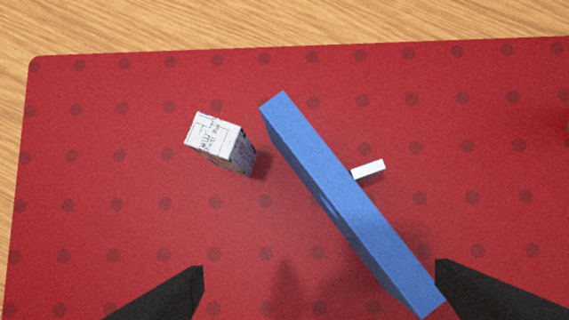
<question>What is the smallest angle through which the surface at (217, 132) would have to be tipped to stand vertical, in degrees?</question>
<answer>90°</answer>
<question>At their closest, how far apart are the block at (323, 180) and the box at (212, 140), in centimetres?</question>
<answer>1.8 cm</answer>
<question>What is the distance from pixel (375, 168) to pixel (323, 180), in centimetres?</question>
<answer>6.5 cm</answer>
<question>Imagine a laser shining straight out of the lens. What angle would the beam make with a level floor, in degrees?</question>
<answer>80°</answer>
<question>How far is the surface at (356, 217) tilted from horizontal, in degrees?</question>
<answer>0°</answer>
